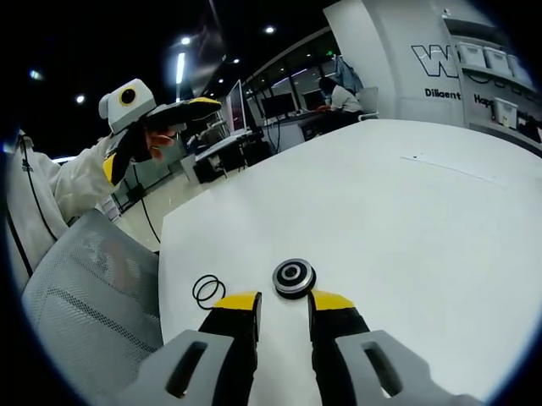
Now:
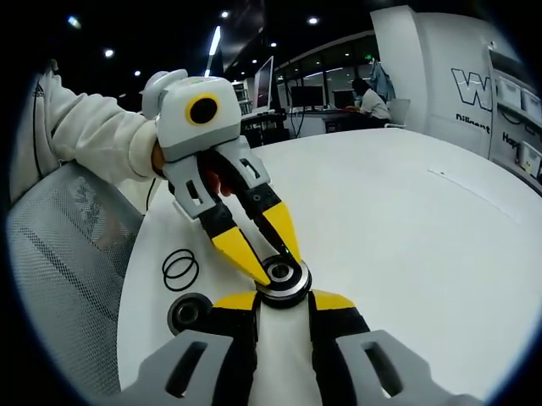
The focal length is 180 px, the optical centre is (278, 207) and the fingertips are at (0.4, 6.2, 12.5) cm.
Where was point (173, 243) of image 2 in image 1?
[196, 270]
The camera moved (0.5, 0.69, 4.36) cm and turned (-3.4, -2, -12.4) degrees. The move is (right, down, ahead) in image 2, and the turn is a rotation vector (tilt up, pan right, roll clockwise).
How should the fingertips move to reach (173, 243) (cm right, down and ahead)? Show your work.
Same point in image 1: (196, 270)
Lens distortion: too large to triangulate
Depth ≈ 20.0 cm
Right of the camera ≈ -13.6 cm
Down from the camera ≈ 4.6 cm
Offset = (right, down, depth) - fingertips = (-13.6, 4.6, 20.0) - (0.4, 6.2, 12.5) = (-14.0, -1.6, 7.5) cm
If I closed now, would that point be between the fingertips? no
